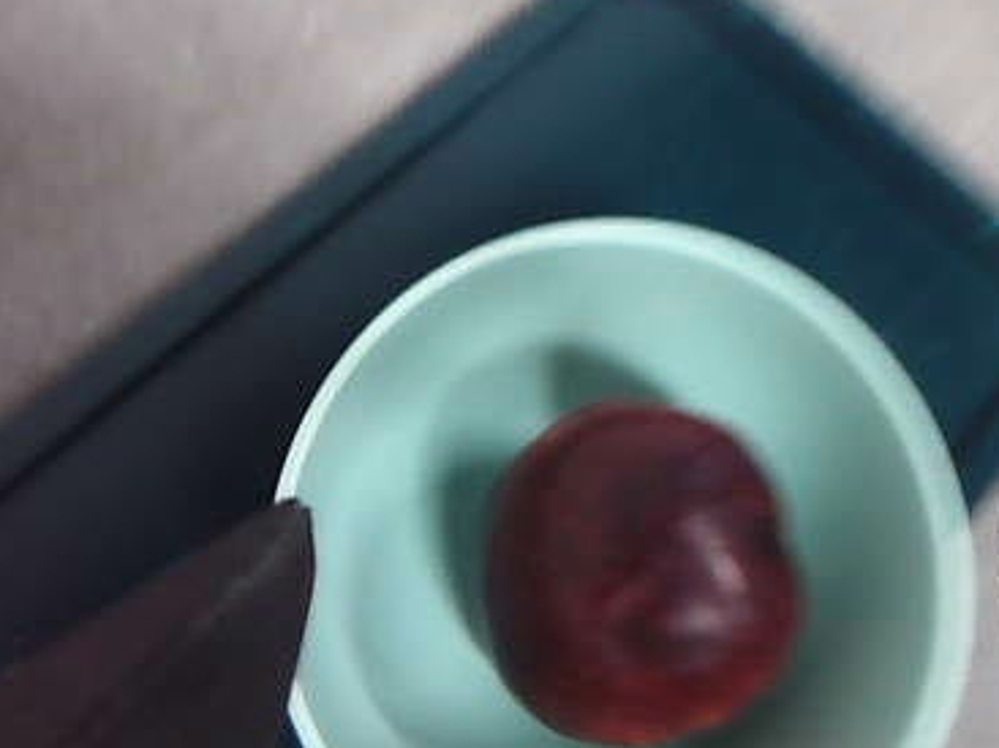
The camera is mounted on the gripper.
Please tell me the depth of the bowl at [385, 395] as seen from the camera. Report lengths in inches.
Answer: 9.3 in
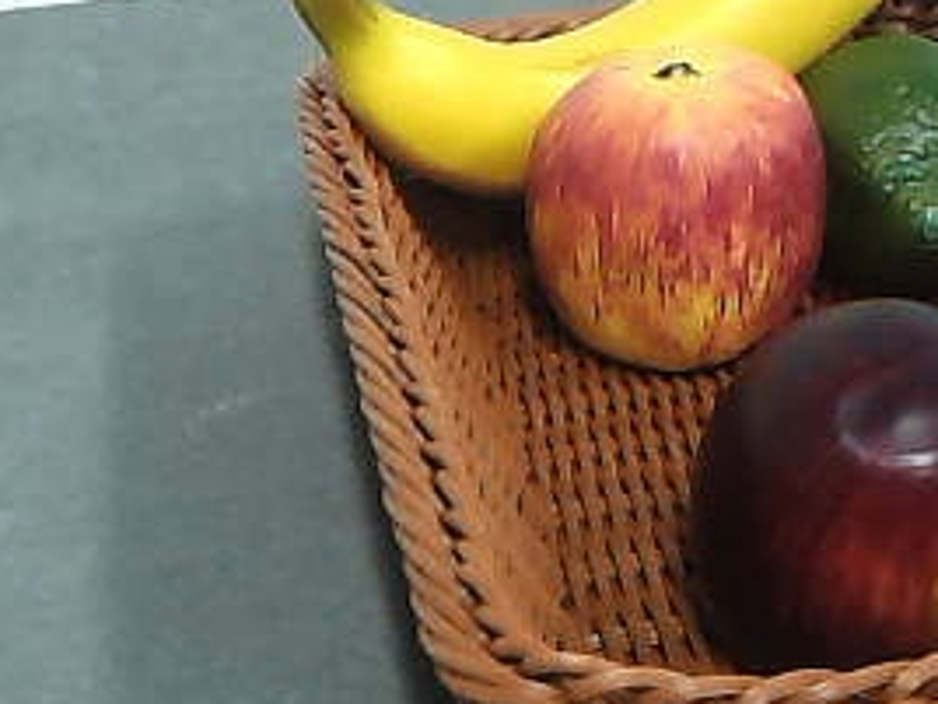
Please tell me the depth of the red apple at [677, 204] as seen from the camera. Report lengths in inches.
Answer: 13.5 in
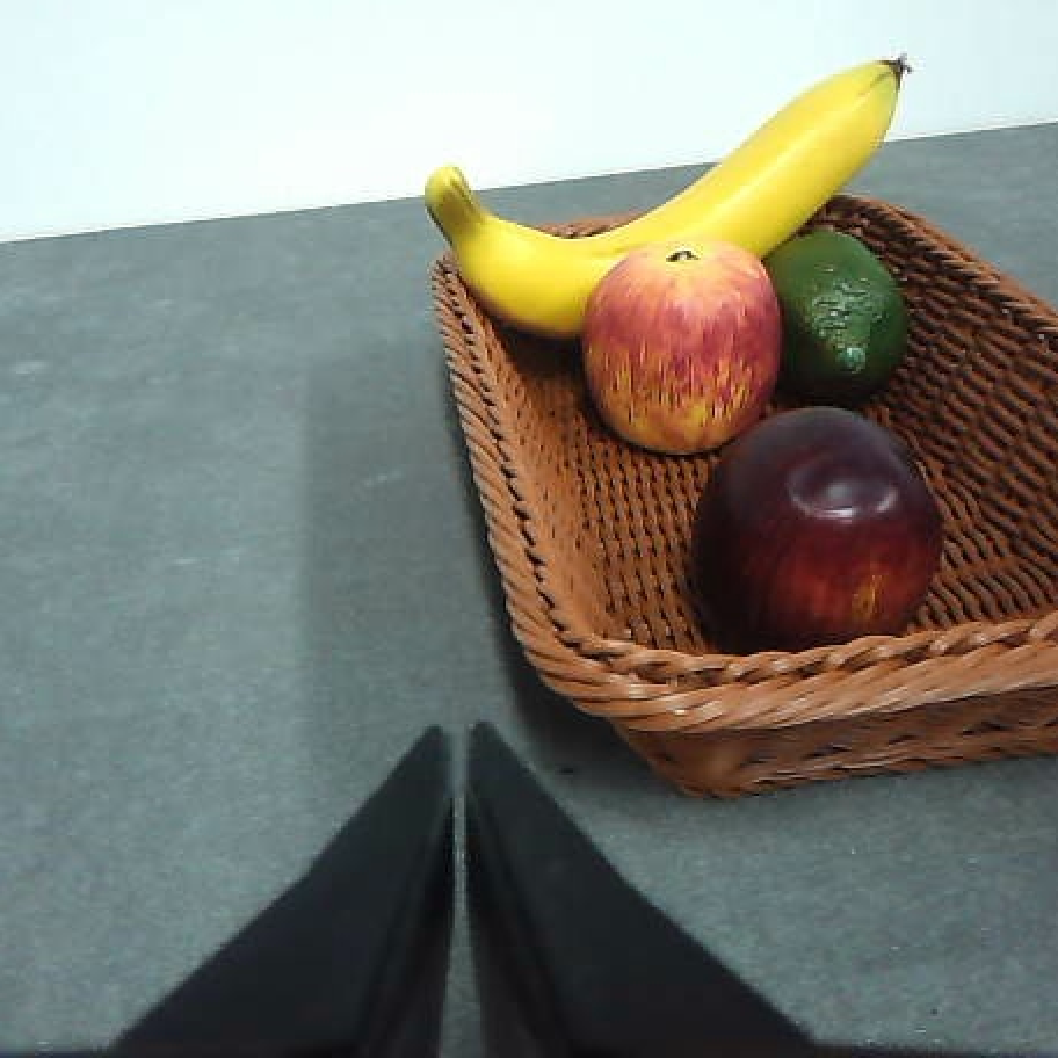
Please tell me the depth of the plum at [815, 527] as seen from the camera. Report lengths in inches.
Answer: 10.1 in
